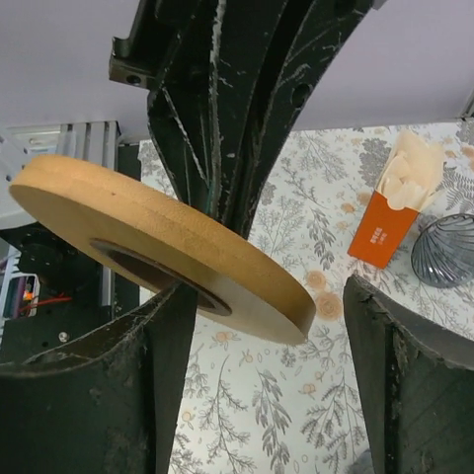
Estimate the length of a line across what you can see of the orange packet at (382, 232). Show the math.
Real size ≈ 5.4 cm
Edge pixels: (361, 222), (401, 241)
Size in pixels = √((401 − 361)² + (241 − 222)²) = 44 px
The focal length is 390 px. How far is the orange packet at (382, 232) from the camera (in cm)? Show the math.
Depth = focal length × real size / size in pixels = 390 × 5.4 / 44 = 47.9 cm
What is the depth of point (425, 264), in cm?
53.0
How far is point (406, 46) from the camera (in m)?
0.683
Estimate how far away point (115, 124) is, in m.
0.669
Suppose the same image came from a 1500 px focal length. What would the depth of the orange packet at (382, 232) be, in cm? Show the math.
Depth = focal length × real size / size in pixels = 1500 × 5.4 / 44 = 184.1 cm
